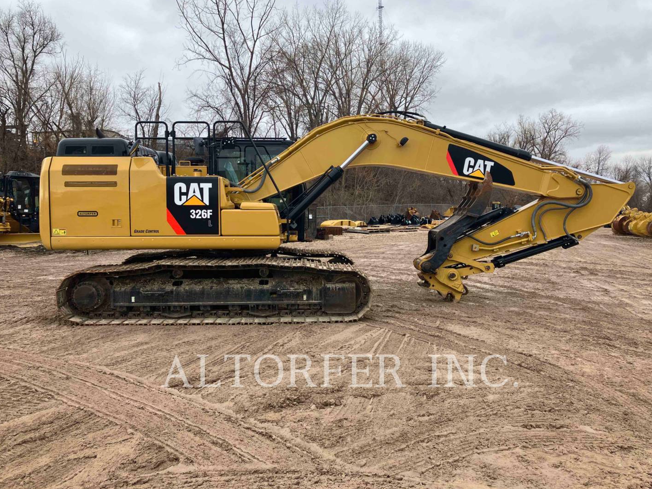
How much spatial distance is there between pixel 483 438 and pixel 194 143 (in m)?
6.58

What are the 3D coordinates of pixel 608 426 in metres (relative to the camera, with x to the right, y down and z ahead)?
(2.12, 1.36, 3.42)

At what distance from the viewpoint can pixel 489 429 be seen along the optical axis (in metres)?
3.36

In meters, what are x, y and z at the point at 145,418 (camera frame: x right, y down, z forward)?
(-1.39, 1.34, 3.53)

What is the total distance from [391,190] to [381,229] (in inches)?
702

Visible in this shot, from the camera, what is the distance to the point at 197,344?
530 centimetres

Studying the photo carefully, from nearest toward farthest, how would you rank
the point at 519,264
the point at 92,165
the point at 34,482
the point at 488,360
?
the point at 34,482 < the point at 488,360 < the point at 92,165 < the point at 519,264

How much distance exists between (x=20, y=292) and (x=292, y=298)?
5.62 meters

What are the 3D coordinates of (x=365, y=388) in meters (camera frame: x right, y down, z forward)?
(0.35, 1.28, 4.08)

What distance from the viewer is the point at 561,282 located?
9.64m

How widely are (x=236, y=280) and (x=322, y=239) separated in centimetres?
1333

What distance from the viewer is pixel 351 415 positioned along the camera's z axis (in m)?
3.59

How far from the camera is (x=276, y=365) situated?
15.1 ft

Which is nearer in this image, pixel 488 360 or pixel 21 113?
pixel 488 360

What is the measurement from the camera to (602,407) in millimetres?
3738

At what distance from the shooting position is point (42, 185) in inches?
231

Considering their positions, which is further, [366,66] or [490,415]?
[366,66]

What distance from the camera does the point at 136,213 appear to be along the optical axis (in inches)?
233

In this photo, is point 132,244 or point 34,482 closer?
point 34,482

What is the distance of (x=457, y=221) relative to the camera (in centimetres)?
703

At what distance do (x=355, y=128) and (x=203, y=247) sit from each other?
2.78 metres

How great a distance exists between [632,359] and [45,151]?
3190cm

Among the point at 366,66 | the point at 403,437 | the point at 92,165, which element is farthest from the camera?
the point at 366,66
